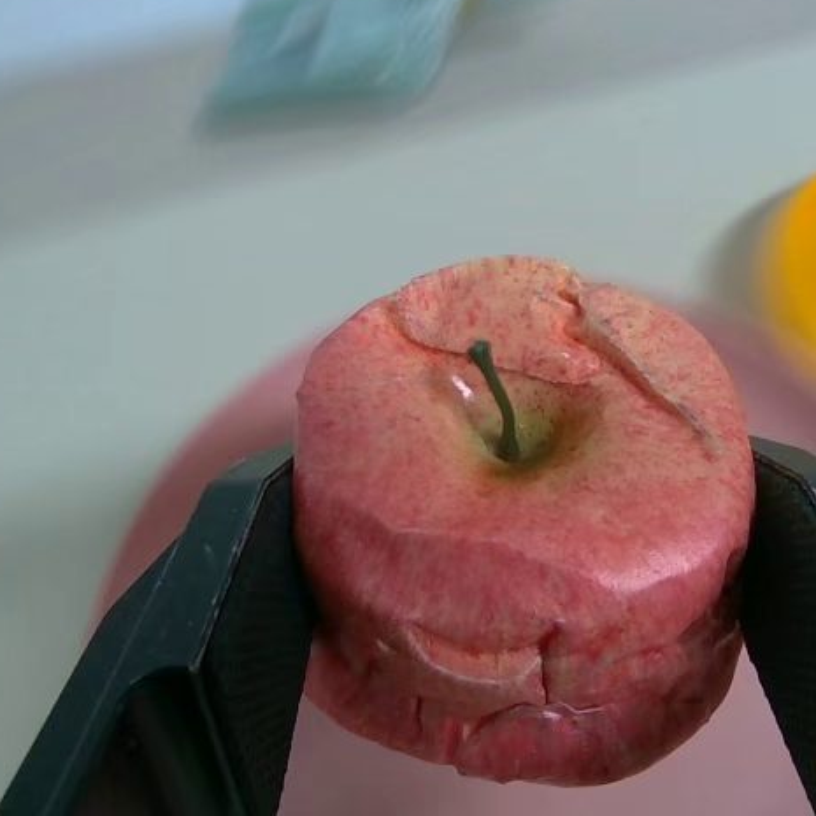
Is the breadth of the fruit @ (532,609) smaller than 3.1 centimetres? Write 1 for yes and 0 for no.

0

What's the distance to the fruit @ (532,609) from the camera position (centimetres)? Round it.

7 centimetres.

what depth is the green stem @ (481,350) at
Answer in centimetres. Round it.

9 centimetres.

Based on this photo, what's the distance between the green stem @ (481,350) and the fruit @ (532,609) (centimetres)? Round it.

4 centimetres.

